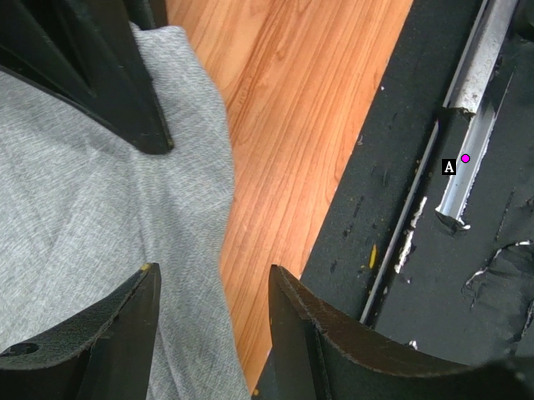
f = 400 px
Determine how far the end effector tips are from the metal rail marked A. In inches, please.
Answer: 5.7
